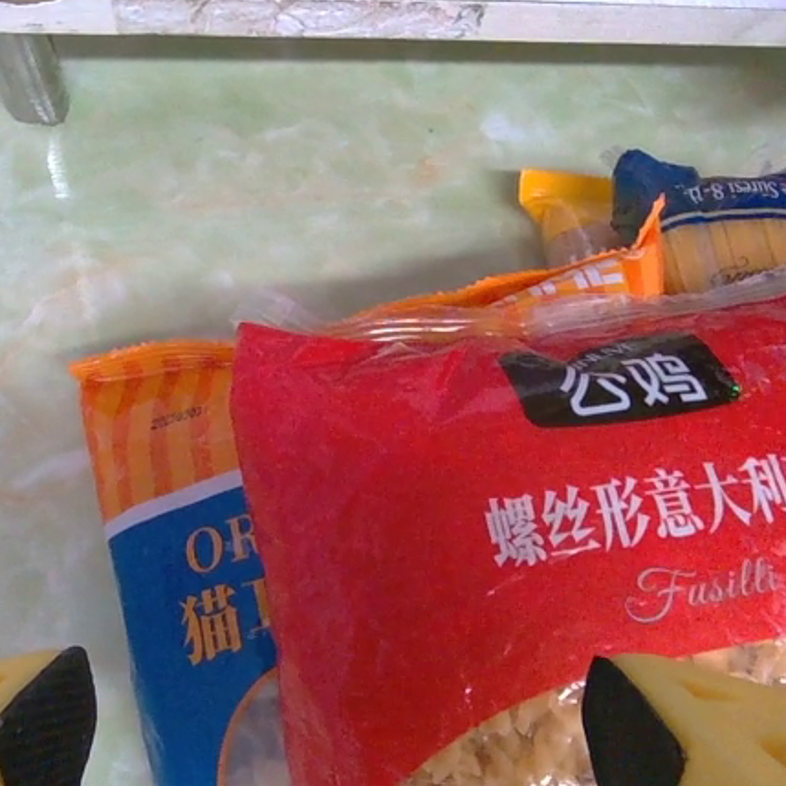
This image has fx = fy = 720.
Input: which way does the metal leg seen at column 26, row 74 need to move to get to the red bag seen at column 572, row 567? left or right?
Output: right
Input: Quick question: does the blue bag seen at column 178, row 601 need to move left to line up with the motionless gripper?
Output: no
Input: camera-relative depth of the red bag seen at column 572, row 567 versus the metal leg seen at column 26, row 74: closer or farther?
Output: closer
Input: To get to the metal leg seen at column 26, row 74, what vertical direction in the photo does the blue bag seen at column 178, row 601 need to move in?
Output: up
